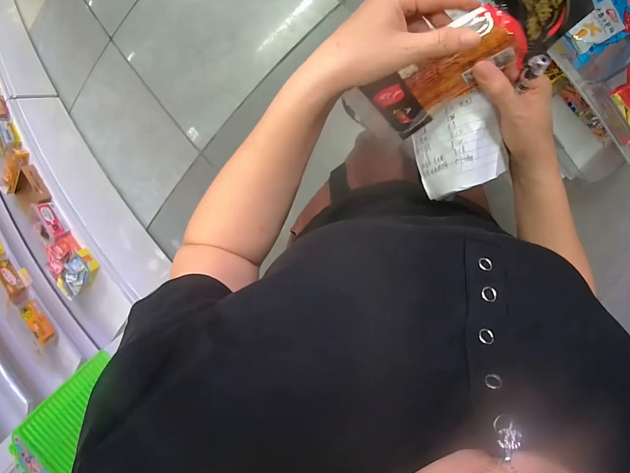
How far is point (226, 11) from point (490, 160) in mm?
1283

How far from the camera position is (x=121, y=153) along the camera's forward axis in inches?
55.63

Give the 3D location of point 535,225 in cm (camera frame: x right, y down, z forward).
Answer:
(21.8, -0.8, 32.0)

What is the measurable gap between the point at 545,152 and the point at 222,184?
0.293 meters

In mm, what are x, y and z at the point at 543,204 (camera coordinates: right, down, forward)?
(219, -28, 307)

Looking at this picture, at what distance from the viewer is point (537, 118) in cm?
26.7

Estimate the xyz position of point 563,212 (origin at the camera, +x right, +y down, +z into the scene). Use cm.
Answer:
(24.1, -2.1, 30.3)

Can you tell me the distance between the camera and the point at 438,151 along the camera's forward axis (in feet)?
1.045

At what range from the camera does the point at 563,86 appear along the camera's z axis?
69.0 cm

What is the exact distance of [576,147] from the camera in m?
0.740

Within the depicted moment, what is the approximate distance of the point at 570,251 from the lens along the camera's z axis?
12.35 inches

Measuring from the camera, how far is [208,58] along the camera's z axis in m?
1.252

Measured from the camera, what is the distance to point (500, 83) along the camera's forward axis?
0.825ft

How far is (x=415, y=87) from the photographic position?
0.896 ft

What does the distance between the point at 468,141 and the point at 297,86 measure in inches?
5.99
